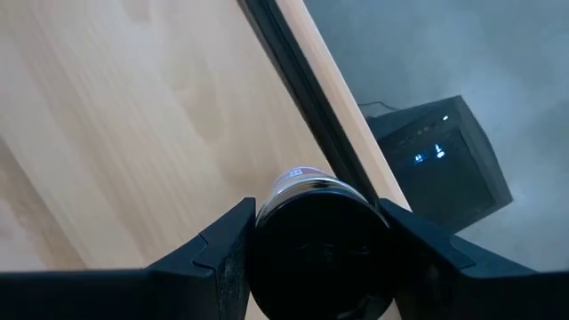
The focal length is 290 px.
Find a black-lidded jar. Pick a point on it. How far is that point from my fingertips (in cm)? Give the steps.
Where the fingertips would meet: at (317, 209), depth ~ 10.9 cm
Black-lidded jar: at (321, 263), depth ~ 8.4 cm
Ahead = object depth - fingertip depth = 8.4 - 10.9 = -2.5 cm
Right of the fingertips ~ -0.1 cm
Down from the fingertips ~ 1.2 cm
Distance = sqrt(ahead**2 + right**2 + down**2) = sqrt((-2.5)**2 + (-0.1)**2 + 1.2**2) = 2.8 cm
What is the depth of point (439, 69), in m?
1.01
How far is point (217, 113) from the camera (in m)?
0.21
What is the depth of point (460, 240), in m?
0.07
